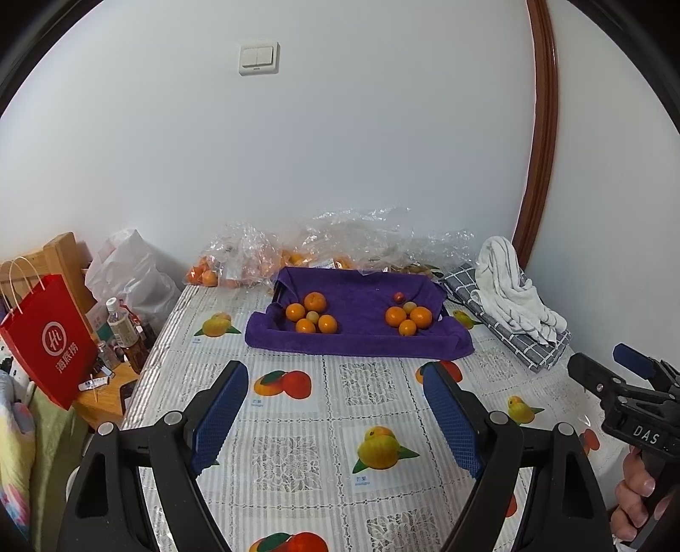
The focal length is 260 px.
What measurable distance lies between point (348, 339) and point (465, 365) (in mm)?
211

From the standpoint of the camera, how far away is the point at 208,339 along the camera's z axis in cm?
41.3

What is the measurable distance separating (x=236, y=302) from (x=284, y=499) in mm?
383

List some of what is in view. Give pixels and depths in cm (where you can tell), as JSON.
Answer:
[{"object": "small red fruit", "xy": [398, 297], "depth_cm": 52.9}, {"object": "red paper bag", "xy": [51, 340]}, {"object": "purple towel-lined tray", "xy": [359, 340], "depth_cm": 40.1}, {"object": "grey checked cloth", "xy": [518, 345], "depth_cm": 40.9}]

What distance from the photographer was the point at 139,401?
11.21 inches

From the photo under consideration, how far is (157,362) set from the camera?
0.353 metres

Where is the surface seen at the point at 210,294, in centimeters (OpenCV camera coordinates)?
(-27.0, -0.1, 51.6)

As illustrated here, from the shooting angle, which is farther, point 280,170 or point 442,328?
point 280,170

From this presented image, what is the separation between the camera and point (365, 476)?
25.0 cm

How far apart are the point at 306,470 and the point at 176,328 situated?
1.130 feet

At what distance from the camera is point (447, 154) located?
0.552 metres

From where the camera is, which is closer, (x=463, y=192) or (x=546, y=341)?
(x=546, y=341)

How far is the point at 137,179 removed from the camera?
0.487 meters

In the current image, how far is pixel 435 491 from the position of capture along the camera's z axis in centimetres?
22.8

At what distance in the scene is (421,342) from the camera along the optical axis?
407mm

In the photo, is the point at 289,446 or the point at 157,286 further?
the point at 157,286

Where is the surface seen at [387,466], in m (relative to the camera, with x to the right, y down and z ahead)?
(0.061, 0.205, 0.260)

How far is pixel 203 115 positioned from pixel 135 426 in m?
0.628
